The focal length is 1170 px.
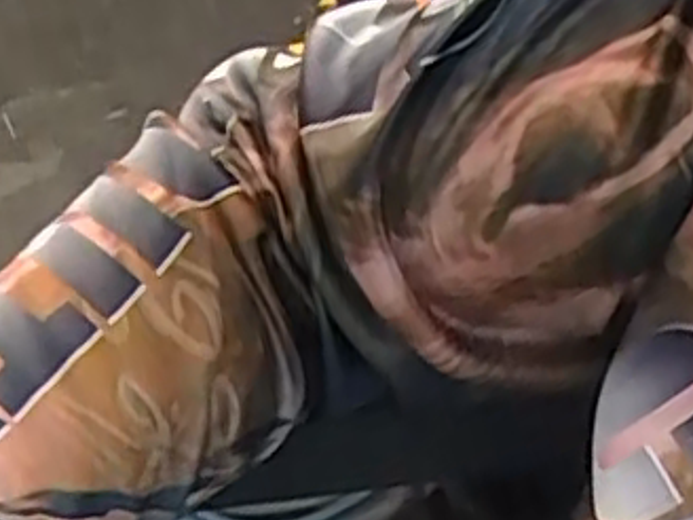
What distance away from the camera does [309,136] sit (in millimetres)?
355

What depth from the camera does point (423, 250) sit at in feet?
1.127

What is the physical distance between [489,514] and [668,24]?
483 mm

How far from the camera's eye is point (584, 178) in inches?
12.14

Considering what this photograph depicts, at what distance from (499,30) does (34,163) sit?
0.234 m

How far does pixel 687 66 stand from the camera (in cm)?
29.1

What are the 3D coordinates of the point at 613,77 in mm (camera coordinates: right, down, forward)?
(64, -44, 302)

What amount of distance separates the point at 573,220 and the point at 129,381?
0.431 ft

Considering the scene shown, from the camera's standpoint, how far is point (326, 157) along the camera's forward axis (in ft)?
1.153

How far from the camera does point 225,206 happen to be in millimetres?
363

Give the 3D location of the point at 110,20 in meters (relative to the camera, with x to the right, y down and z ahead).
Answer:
(-0.113, -0.115, 0.561)

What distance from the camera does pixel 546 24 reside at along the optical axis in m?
0.321

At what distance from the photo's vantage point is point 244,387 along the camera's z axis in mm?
360

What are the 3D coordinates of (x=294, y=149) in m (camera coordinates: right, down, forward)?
(-0.016, -0.033, 0.356)

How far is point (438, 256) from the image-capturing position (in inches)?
13.43
